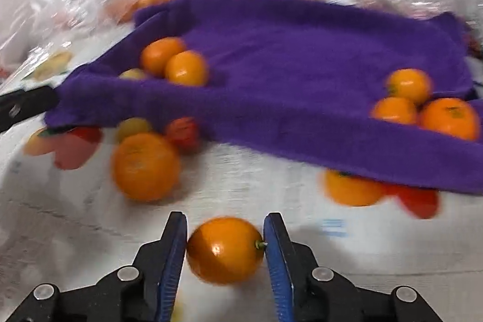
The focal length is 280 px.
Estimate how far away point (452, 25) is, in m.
0.225
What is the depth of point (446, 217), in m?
0.131
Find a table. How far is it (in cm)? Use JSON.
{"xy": [427, 250], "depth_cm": 12.1}
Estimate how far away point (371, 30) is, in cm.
27.1
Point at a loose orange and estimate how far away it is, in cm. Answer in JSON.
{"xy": [146, 164], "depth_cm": 14.9}
